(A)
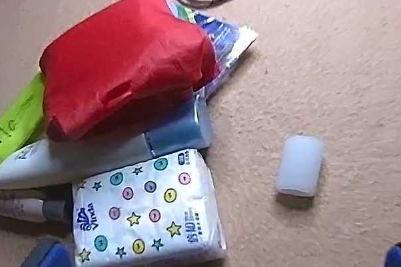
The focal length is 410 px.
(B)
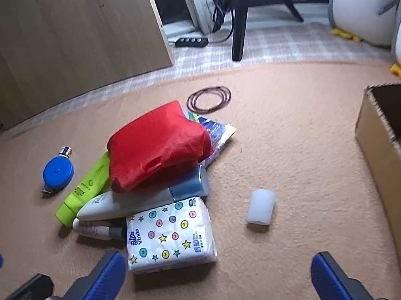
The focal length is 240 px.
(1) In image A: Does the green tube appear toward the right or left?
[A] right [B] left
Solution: B
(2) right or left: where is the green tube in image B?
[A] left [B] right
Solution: A
